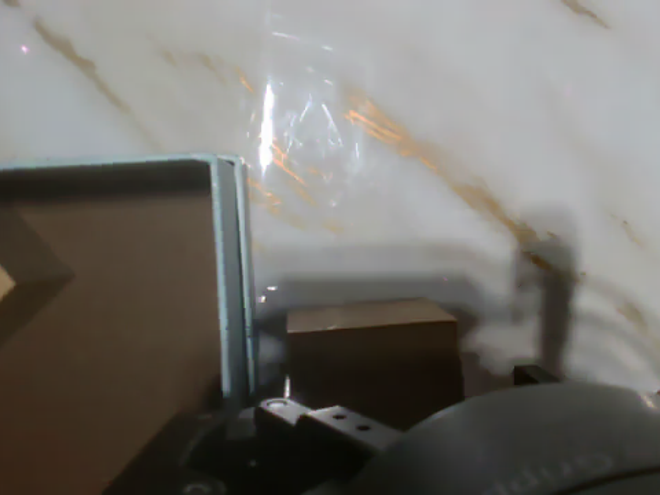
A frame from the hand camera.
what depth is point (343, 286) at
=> 12.2 inches
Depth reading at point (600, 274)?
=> 12.2 inches
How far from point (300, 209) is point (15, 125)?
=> 5.8 inches
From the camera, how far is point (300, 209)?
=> 12.2 inches
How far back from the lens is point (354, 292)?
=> 12.2 inches
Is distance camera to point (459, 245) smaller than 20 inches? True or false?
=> True
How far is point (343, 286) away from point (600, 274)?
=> 4.9 inches
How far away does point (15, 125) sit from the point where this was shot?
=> 12.0 inches
